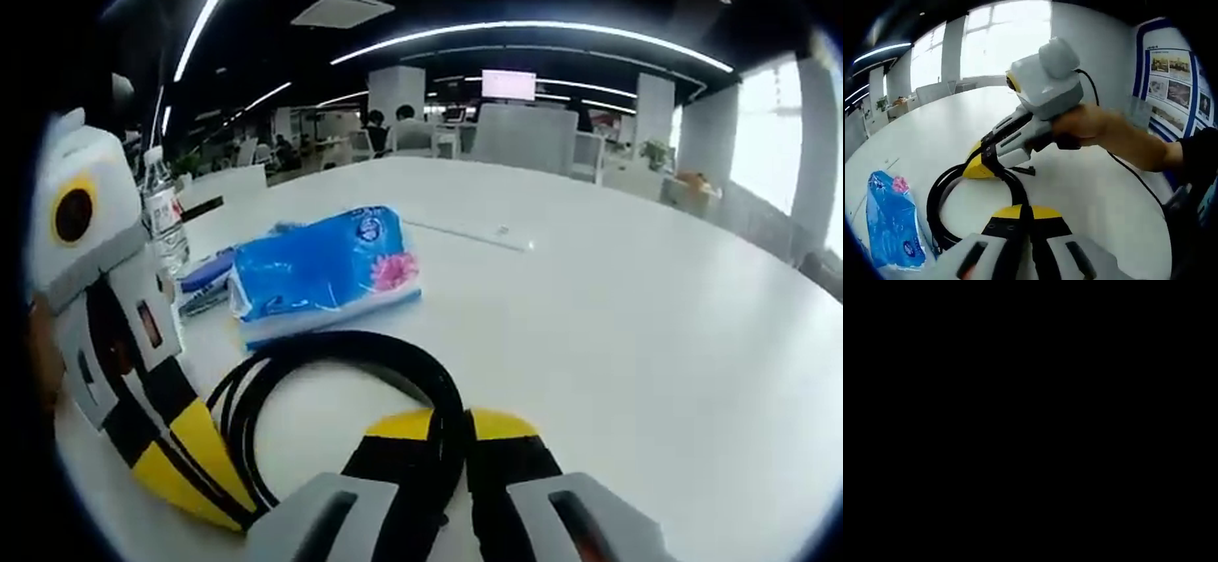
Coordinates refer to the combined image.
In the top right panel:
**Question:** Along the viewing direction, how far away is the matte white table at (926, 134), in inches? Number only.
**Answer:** 10.4

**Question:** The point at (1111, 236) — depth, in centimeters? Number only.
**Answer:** 9.7

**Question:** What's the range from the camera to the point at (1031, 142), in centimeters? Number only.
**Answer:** 12.6

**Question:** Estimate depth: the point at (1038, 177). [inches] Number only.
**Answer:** 7.1

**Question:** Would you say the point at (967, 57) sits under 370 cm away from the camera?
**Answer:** Yes.

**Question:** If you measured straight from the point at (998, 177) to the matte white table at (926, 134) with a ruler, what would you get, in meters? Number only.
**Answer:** 0.280

